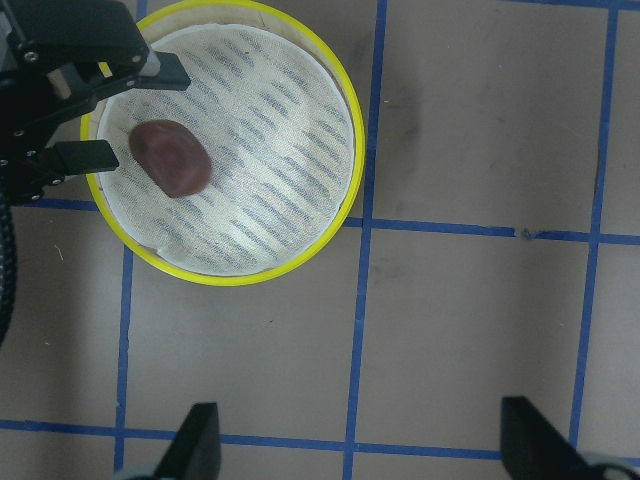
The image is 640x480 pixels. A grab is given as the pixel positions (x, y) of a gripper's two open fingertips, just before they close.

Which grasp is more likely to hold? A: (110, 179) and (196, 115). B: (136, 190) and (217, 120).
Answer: B

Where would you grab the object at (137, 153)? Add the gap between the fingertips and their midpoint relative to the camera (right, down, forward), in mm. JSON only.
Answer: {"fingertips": [[146, 184], [210, 130]], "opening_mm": 70, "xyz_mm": [-121, -65, 379]}

